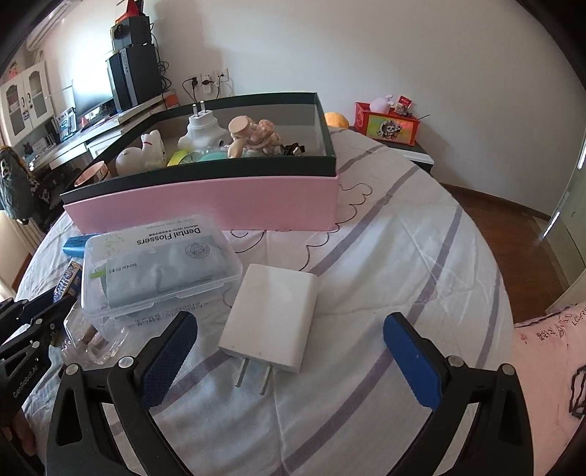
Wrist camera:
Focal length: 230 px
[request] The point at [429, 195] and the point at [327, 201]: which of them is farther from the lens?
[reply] point at [429, 195]
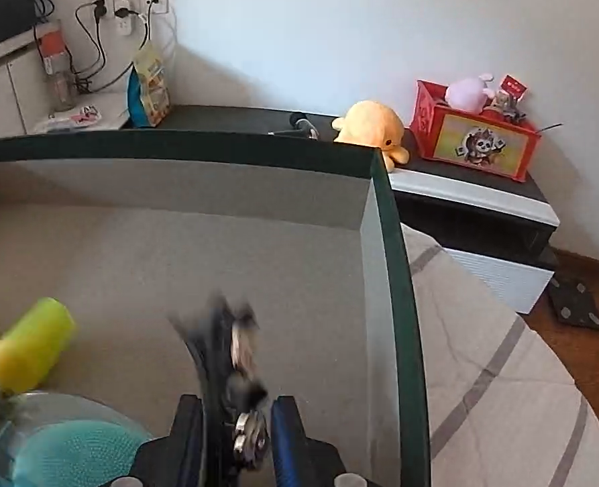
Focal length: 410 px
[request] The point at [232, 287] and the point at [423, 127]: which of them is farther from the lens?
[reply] point at [423, 127]
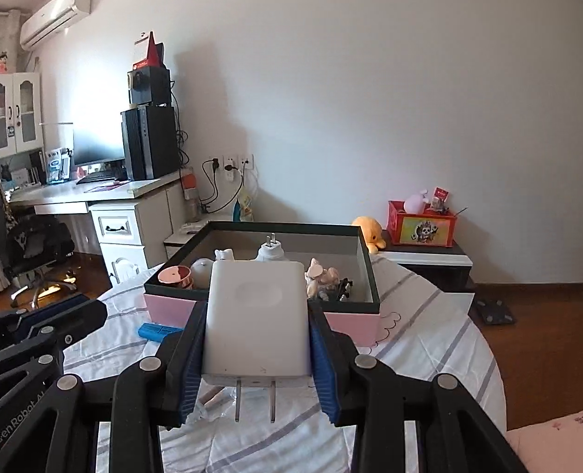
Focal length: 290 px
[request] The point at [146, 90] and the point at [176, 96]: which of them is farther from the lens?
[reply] point at [176, 96]
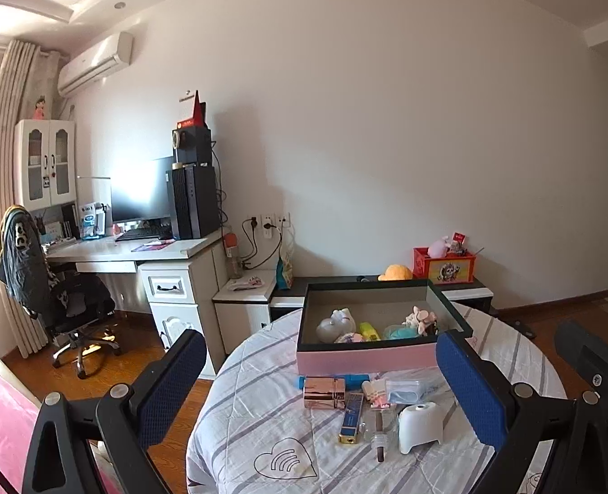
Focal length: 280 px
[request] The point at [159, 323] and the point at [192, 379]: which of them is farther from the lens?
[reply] point at [159, 323]
